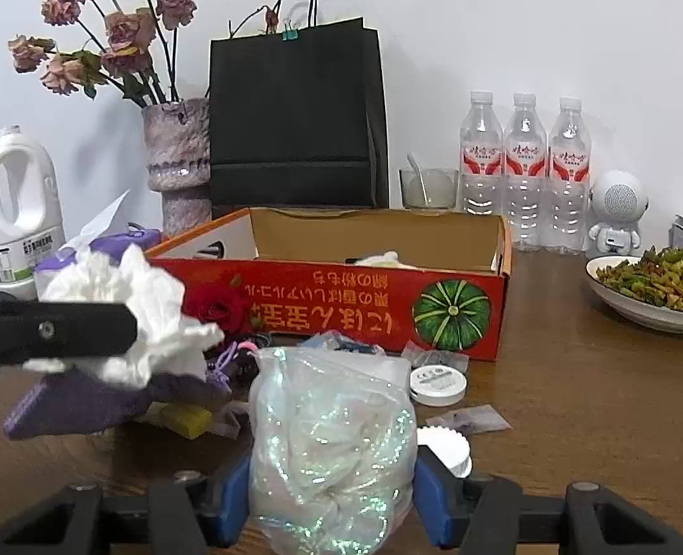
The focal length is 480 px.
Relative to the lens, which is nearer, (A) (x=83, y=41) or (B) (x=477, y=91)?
(B) (x=477, y=91)

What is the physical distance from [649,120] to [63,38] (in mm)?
1171

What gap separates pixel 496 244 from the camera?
21.47 inches

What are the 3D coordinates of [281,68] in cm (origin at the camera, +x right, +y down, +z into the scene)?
(-8.4, -30.6, 64.6)

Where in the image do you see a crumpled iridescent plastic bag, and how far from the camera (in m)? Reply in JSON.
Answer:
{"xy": [330, 452], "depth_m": 0.116}

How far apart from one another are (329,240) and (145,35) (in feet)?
1.381

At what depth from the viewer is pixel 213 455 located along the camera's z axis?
260 millimetres

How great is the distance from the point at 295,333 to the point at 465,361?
0.473ft

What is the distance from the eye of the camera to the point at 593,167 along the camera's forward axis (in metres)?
0.634

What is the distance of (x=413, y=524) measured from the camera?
20.3 cm

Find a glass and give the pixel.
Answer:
(428, 190)

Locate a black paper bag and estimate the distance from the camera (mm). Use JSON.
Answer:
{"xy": [298, 116], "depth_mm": 654}

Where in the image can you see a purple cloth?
[88, 403]

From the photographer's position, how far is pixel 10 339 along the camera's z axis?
0.322ft

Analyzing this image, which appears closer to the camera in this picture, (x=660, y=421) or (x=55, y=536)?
(x=55, y=536)

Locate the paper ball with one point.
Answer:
[140,306]

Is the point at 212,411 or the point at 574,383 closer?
the point at 212,411

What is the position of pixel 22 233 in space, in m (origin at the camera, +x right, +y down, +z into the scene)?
(-0.425, -0.073, 0.539)

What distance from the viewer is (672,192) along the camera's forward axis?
598 mm

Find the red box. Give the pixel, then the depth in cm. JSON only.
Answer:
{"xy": [333, 306], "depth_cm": 38.1}

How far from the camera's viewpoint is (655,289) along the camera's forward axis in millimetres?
392

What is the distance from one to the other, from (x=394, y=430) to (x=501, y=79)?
2.174 feet

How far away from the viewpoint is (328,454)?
0.380ft
